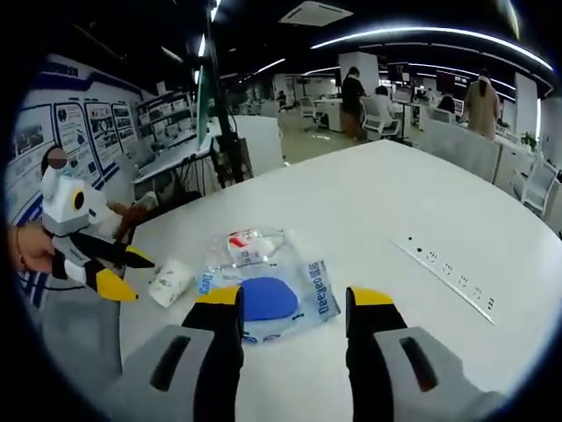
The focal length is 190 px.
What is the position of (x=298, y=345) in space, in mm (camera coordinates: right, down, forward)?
(9, 184, 191)

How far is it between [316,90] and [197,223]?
215.95 inches

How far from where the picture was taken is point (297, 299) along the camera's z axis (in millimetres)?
241

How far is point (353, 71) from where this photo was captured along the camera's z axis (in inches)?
105.16

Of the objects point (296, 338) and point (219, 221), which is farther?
point (219, 221)

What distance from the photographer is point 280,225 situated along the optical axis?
40.2cm

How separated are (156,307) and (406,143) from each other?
388.5 centimetres

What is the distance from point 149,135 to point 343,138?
14.957ft

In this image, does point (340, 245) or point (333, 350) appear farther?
point (340, 245)

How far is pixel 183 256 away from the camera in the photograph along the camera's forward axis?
1.134 ft

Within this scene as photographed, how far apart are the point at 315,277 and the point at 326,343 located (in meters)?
0.102

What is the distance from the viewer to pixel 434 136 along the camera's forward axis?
2.275 feet

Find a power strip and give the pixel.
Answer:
(448, 274)

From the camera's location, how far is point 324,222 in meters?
0.391

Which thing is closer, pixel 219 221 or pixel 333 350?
pixel 333 350

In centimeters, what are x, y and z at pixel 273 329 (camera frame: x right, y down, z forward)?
(-2.4, 17.2, 21.3)

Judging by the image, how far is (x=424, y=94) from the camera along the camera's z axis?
325.2cm

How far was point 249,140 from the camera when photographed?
1.906m
